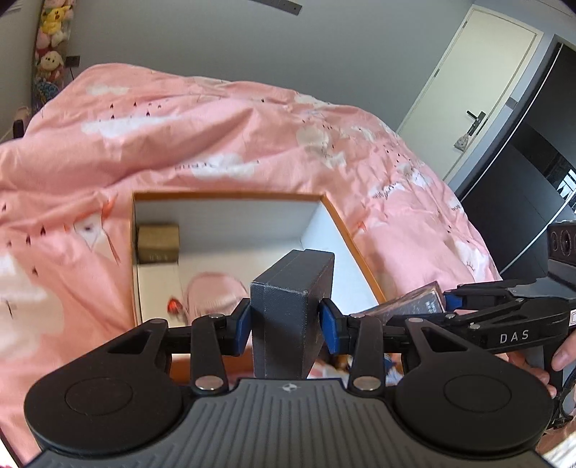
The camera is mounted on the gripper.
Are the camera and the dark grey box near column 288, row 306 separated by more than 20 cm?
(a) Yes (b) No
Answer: b
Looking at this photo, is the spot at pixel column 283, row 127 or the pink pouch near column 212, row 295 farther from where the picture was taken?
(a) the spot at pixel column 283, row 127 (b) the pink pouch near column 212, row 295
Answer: a
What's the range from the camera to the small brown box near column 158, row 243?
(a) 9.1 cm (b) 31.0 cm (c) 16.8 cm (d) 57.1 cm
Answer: b
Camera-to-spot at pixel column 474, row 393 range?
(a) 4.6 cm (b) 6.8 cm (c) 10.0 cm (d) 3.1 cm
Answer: a
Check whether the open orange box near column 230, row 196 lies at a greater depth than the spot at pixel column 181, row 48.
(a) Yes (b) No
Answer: b
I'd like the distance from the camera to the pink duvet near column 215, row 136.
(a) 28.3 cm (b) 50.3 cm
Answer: b
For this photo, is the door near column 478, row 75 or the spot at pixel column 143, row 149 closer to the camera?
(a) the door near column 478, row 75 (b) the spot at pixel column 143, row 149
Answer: b
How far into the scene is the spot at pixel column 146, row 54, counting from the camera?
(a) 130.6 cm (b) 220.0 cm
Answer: a
